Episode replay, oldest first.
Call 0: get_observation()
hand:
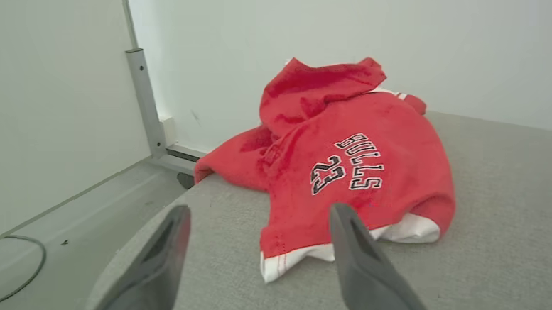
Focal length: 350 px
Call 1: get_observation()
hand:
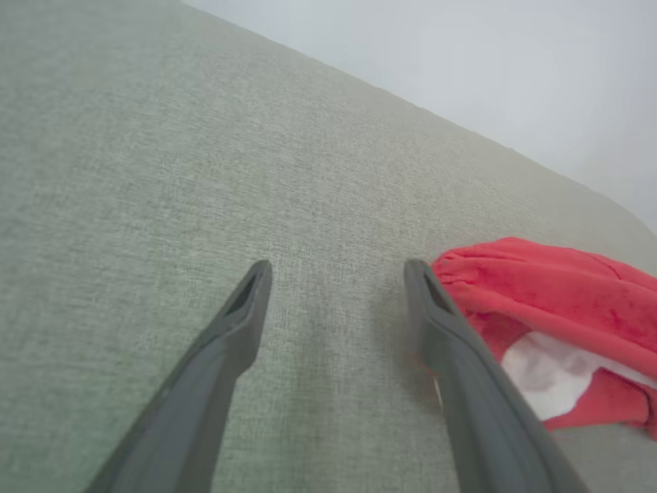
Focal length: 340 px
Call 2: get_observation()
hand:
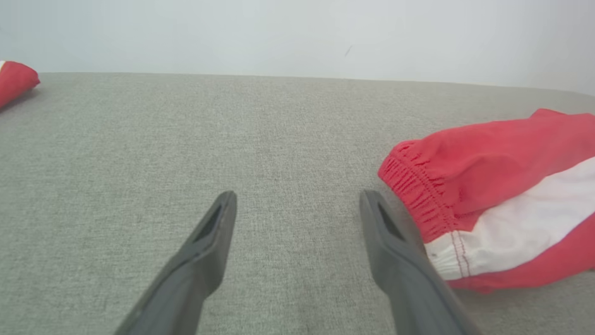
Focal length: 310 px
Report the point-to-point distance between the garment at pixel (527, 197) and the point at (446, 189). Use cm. ~7.5 cm
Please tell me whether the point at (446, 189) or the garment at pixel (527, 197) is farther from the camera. the garment at pixel (527, 197)
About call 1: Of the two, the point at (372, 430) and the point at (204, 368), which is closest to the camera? the point at (204, 368)
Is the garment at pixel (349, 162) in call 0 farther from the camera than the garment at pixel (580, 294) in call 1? yes
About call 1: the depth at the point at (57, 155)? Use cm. ~15.1 cm
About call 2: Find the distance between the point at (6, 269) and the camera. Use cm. ~16.3 cm
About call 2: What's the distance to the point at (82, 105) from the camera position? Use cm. ~31.9 cm
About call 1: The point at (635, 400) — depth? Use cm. ~18.2 cm
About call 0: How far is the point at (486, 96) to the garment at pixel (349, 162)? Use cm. ~54.2 cm
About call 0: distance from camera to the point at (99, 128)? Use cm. ~88.1 cm
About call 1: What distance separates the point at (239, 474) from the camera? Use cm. ~11.1 cm
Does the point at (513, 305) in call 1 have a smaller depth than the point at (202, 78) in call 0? yes
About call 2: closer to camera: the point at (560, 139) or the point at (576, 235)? the point at (576, 235)
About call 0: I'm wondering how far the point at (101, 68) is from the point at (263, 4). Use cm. ~42.1 cm
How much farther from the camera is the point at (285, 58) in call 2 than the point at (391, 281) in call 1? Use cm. 44.2 cm
